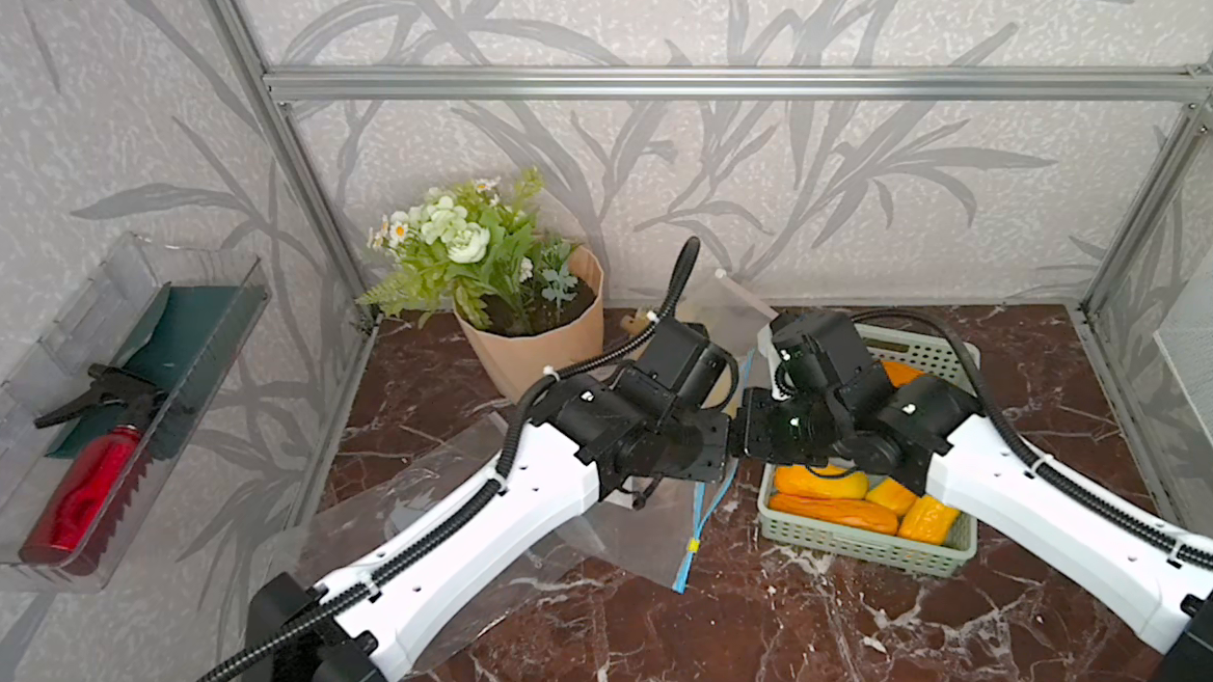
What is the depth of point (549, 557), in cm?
95.5
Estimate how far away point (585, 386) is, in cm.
56.3
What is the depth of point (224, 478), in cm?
92.1
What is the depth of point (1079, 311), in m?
1.25
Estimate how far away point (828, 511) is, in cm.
93.7
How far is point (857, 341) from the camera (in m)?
0.61
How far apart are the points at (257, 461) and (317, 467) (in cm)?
11.0
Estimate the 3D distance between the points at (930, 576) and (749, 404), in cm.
40.2
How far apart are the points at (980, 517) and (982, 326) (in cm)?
73.2
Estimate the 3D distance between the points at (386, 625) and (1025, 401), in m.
0.95
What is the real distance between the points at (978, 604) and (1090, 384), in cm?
42.3
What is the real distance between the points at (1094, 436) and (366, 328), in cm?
112.6
